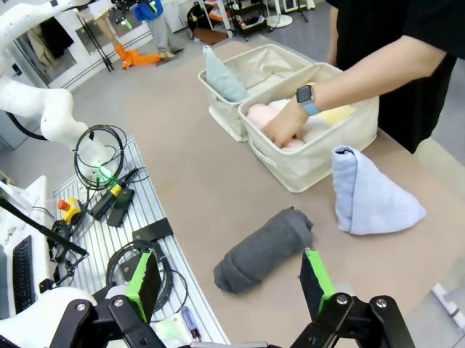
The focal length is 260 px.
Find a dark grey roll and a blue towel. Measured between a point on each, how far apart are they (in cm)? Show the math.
Dark grey roll: at (283, 237), depth ~ 46.3 cm
Blue towel: at (372, 206), depth ~ 43.0 cm
Offset in the image plane ~ 17.1 cm
Depth offset = 46.3 - 43.0 = 3.3 cm
Straight-line distance = sqrt(offset in the image plane**2 + depth offset**2) = sqrt(17.1**2 + 3.3**2) = 17.4 cm
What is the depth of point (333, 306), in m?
0.09
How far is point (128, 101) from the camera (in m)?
1.04
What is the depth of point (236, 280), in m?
0.45
